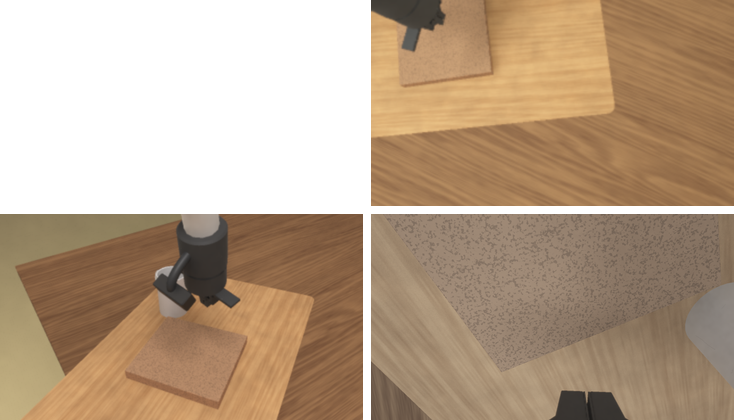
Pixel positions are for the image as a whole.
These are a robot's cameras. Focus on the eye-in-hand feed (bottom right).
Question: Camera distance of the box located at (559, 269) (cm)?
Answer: 17.8 cm.

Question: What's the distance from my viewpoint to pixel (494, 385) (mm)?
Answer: 258 mm.

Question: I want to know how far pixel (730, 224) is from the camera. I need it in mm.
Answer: 199 mm.

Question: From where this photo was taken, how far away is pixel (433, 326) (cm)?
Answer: 21.4 cm.

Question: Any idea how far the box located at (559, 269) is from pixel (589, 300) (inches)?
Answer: 1.3 in.

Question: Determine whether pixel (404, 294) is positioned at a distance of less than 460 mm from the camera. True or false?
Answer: True.

